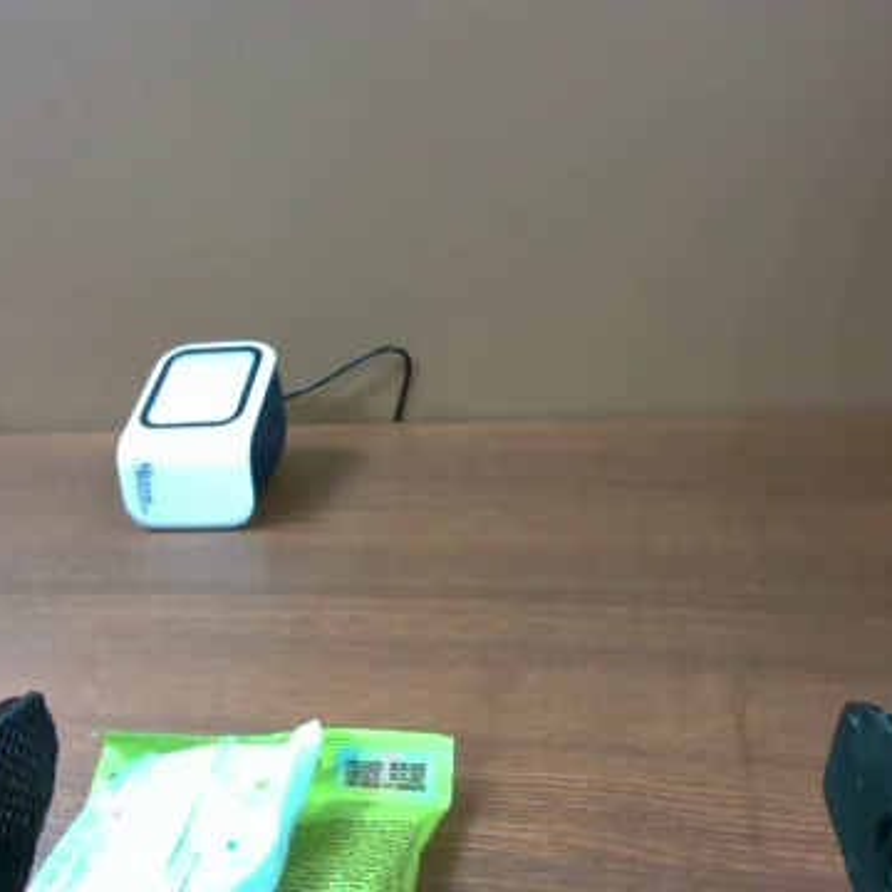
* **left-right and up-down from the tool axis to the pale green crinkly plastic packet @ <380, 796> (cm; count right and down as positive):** -2, 17
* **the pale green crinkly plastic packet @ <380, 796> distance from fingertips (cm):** 23
